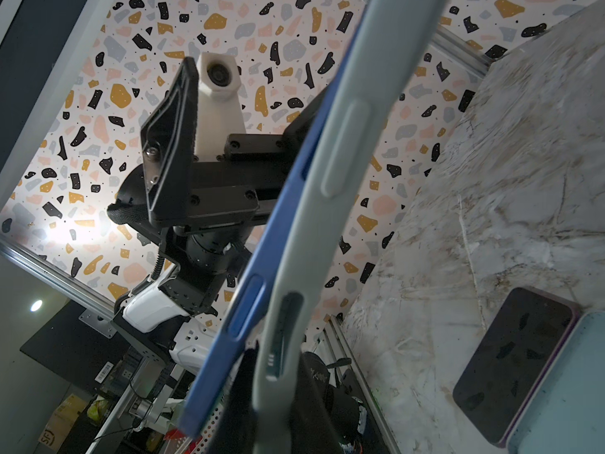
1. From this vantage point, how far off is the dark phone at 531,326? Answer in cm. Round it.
It's about 29 centimeters away.
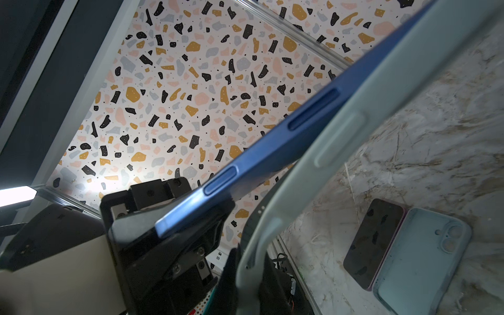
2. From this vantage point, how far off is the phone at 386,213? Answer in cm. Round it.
It's about 32 centimeters away.
